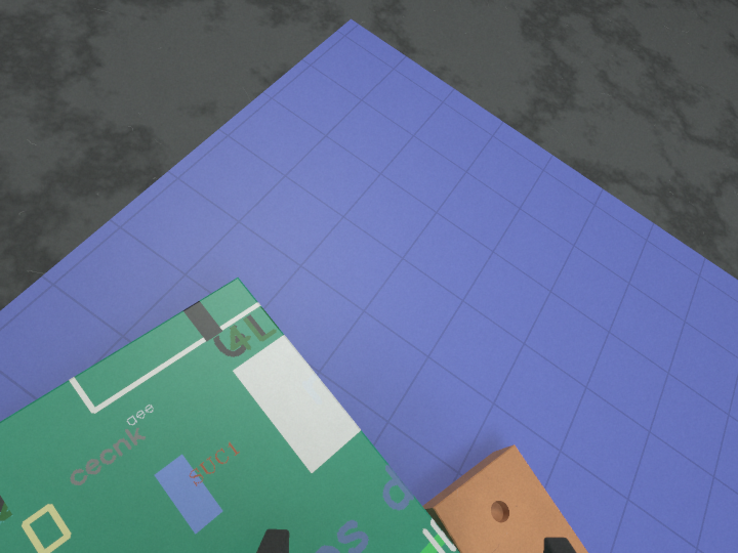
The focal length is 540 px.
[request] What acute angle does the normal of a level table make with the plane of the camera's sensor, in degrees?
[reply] 60
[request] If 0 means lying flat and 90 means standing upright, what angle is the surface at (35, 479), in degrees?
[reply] 0
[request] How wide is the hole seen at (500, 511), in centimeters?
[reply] 0.9
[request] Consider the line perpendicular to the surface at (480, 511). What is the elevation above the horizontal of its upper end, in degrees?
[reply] 90
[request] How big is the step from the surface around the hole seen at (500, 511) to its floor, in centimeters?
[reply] 0.6
